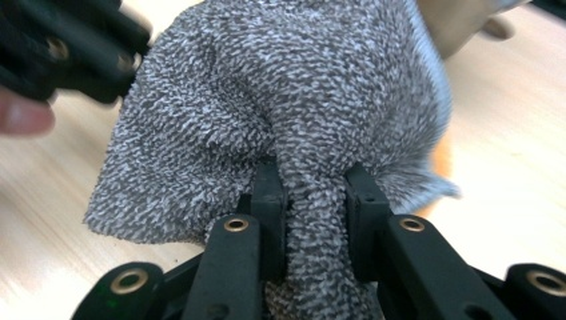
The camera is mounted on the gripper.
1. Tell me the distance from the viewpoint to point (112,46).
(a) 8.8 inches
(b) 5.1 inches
(b) 5.1 inches
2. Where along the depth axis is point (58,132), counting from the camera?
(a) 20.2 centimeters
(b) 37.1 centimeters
(a) 20.2 centimeters
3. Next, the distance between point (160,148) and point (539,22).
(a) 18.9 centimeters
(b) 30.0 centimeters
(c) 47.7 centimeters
(c) 47.7 centimeters
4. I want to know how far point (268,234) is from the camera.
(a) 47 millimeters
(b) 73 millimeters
(b) 73 millimeters
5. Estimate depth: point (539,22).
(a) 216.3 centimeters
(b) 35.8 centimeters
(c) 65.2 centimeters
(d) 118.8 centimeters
(b) 35.8 centimeters
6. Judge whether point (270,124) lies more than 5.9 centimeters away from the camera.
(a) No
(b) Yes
(b) Yes
